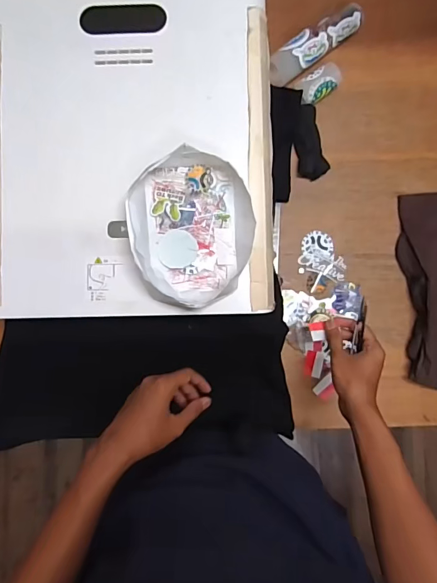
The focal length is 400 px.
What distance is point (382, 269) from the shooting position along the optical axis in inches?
28.68

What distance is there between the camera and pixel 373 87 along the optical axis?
768 mm

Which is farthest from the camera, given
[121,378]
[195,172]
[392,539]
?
[121,378]

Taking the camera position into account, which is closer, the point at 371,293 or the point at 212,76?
the point at 212,76

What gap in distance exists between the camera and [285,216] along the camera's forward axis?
2.383 feet

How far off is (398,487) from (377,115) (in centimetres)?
61.6

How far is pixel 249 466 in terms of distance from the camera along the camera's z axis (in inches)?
18.64

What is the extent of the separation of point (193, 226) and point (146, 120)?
17.3cm

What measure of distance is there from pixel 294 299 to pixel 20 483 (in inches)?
51.72

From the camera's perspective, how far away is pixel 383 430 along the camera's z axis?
0.51 m

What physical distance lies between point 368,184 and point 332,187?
6.7 cm

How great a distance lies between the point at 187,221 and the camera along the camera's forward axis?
1.782 ft

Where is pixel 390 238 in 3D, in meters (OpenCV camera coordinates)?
(0.306, -0.095, 0.731)

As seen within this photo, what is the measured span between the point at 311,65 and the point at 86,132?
1.390 feet

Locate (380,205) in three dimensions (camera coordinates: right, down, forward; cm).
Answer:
(29.2, -15.6, 73.9)

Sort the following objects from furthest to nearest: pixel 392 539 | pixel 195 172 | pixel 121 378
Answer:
pixel 121 378 → pixel 195 172 → pixel 392 539

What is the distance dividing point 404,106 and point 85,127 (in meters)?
0.58

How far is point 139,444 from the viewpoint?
0.46m

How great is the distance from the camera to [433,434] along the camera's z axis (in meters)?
1.48

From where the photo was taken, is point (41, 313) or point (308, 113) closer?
point (41, 313)

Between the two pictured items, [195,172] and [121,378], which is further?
[121,378]

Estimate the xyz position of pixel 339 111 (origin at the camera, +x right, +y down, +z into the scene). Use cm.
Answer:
(21.7, -32.5, 73.0)

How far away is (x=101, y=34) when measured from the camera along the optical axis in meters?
0.57
